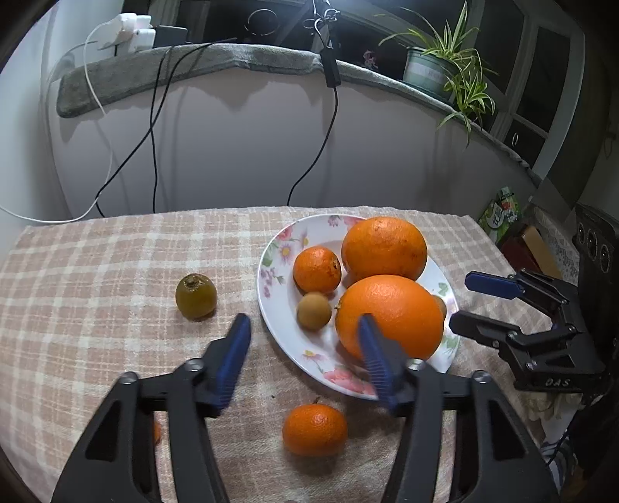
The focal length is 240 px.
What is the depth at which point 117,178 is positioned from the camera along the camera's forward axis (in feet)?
0.998

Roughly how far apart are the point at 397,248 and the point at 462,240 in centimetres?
27.2

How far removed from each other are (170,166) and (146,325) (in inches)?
11.62

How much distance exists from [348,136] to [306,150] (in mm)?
80

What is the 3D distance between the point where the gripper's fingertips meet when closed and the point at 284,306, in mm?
36

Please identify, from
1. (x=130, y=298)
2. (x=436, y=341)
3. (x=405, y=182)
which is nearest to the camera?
(x=436, y=341)

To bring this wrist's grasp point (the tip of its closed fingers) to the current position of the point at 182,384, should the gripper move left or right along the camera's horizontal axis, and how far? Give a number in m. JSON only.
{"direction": "left", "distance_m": 0.041}

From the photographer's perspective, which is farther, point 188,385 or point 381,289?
point 381,289

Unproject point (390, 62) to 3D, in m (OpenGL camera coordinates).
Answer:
(0.410, 0.932, -0.795)

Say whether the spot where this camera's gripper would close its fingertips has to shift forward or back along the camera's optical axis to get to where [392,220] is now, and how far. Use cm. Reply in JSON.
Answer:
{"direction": "forward", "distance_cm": 3.9}

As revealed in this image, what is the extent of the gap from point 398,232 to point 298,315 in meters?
0.092

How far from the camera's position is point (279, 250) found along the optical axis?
0.191 metres

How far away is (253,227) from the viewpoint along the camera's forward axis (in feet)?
0.817

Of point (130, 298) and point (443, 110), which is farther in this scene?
point (443, 110)

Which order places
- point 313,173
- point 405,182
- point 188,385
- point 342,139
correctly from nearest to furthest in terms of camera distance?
point 188,385 < point 342,139 < point 313,173 < point 405,182

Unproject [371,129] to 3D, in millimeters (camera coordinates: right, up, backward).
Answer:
(124, 235, -382)

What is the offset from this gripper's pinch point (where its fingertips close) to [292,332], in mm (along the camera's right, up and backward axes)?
(-8, -14, -18)

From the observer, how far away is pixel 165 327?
0.150 meters

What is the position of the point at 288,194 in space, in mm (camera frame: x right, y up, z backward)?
(-31, 120, -444)

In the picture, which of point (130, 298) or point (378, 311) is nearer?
point (378, 311)

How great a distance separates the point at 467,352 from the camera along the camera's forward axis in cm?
18.4

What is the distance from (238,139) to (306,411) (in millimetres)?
371

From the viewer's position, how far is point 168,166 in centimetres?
33.1

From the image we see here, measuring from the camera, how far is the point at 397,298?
13.2 cm

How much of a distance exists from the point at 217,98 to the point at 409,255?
33.2 centimetres

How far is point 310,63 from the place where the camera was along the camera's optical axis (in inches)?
10.36

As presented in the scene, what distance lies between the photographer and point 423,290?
5.53 inches
